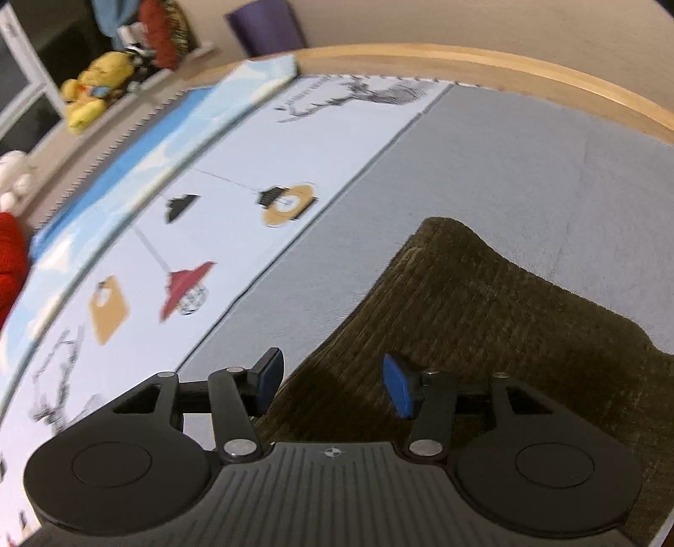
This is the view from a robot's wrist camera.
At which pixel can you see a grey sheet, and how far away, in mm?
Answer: <526, 168>, 225 mm
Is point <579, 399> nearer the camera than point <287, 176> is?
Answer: yes
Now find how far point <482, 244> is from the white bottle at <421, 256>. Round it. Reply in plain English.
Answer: I can't find the white bottle in this picture.
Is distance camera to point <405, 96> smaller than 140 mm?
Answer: no
